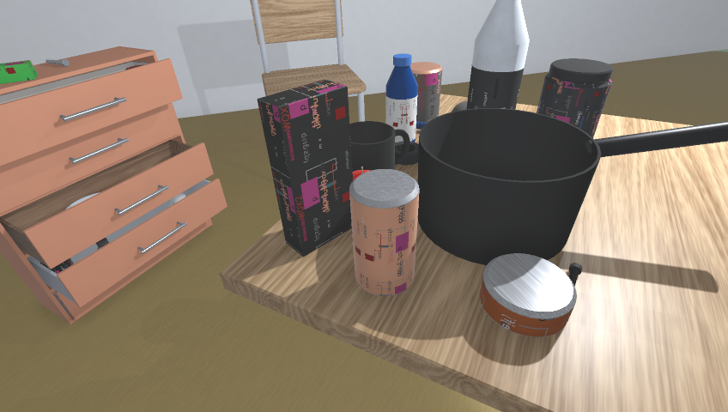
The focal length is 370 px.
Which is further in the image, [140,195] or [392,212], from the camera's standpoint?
[140,195]

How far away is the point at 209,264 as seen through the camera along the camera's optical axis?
4.617ft

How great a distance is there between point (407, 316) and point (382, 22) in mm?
2716

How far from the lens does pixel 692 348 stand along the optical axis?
13.26 inches

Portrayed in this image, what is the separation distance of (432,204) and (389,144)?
0.13m

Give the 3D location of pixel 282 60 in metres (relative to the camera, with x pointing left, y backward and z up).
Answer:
(0.572, -2.644, 1.027)

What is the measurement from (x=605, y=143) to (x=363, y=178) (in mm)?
283

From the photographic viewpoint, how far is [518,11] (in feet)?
1.69

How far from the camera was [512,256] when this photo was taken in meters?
0.39

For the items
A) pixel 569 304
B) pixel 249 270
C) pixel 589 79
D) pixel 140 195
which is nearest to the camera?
pixel 569 304

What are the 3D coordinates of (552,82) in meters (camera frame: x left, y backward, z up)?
(-0.276, -0.549, 0.180)

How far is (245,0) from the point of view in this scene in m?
2.39

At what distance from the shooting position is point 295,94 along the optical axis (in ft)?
1.23

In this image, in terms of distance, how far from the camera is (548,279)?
36.4 centimetres

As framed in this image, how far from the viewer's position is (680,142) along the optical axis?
16.08 inches

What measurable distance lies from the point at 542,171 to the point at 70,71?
1211 mm

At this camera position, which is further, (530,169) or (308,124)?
(530,169)
